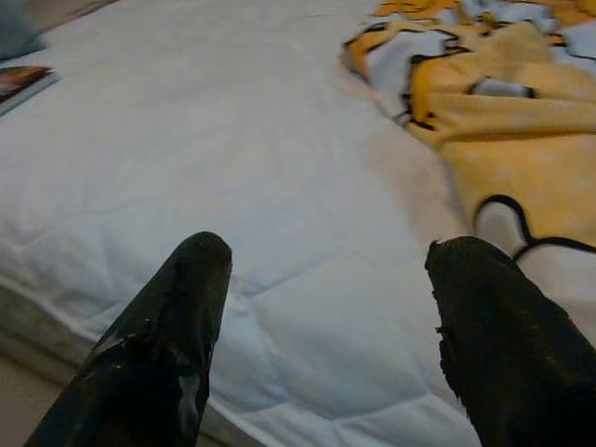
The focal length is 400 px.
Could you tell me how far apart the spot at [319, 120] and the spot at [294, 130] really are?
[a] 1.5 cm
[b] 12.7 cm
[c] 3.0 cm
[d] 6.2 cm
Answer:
c
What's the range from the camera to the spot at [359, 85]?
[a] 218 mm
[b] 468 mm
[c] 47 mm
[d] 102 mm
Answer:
b
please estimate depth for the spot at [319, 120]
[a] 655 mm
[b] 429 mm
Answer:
b
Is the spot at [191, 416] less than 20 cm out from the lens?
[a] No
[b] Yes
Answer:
b
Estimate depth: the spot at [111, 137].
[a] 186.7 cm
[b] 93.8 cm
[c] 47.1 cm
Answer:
c
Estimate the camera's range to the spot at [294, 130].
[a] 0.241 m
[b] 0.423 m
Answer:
b
